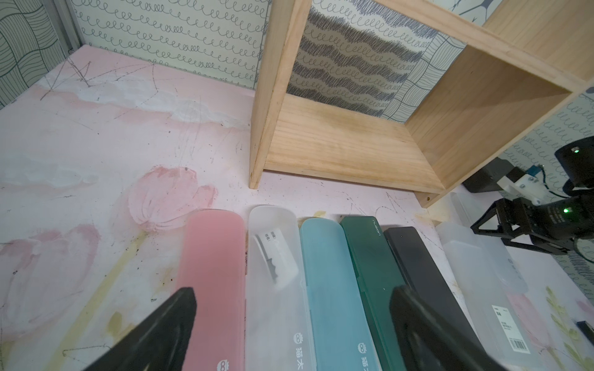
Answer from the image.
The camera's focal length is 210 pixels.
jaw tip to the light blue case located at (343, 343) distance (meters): 0.203
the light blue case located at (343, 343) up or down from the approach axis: down
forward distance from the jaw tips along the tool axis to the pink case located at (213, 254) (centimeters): 12.9
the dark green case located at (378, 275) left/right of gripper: right
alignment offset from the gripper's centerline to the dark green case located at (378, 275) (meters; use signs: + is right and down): (0.124, 0.163)
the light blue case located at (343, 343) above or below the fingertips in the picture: below
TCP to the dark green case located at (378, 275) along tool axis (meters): 0.149
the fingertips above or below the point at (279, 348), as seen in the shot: above
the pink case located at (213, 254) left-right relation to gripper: left
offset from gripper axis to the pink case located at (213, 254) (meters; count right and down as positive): (-0.098, 0.105)
